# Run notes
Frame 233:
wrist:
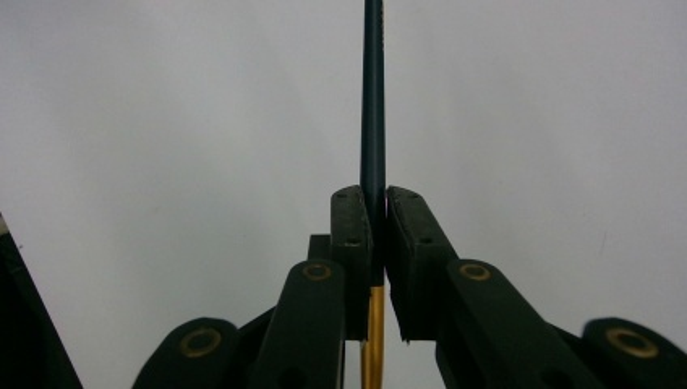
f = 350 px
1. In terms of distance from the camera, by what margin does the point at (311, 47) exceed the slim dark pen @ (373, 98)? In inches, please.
5.3
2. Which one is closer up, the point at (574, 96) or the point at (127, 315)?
point at (127, 315)
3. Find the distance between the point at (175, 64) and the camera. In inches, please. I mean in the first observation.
8.4
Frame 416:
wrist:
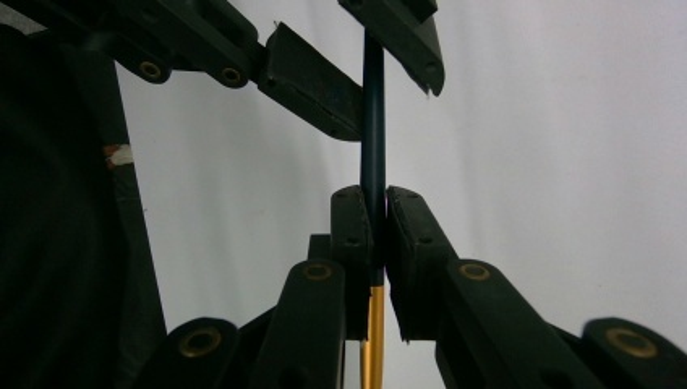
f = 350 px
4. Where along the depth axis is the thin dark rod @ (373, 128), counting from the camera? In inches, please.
3.5
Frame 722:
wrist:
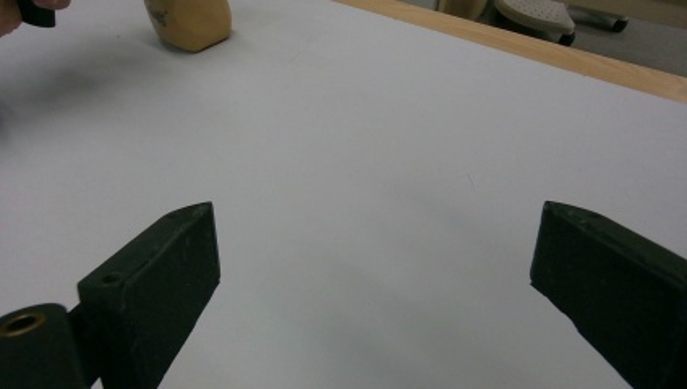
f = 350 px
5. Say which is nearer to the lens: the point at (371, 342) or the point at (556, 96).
point at (371, 342)
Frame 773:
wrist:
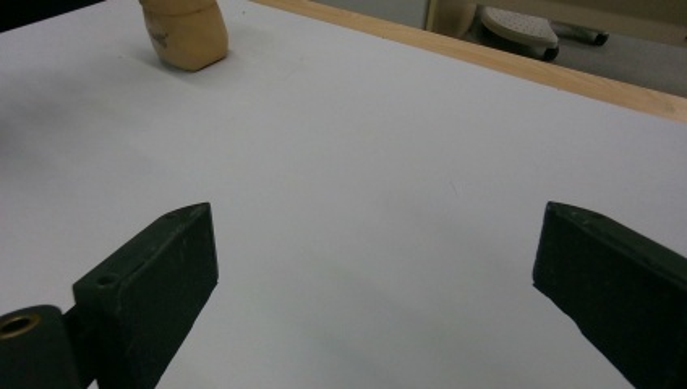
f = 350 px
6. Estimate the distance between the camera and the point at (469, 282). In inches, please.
8.0
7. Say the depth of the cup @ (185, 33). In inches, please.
13.5
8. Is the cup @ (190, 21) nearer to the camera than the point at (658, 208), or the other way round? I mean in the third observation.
point at (658, 208)
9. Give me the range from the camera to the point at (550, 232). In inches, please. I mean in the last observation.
3.4
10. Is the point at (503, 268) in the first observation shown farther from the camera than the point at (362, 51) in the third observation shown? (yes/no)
no
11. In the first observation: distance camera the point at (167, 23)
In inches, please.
8.6
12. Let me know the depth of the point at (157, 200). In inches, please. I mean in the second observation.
8.5
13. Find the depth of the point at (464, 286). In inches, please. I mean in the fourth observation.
7.9
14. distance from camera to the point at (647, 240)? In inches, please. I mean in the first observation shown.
9.2
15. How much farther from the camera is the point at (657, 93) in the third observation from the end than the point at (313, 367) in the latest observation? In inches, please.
1.6
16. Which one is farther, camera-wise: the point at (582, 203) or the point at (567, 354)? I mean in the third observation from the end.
point at (582, 203)
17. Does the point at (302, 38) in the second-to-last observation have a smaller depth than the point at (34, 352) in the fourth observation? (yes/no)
no
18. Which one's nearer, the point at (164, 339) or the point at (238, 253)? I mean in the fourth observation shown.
point at (164, 339)
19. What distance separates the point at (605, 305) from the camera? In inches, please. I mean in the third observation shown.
2.9
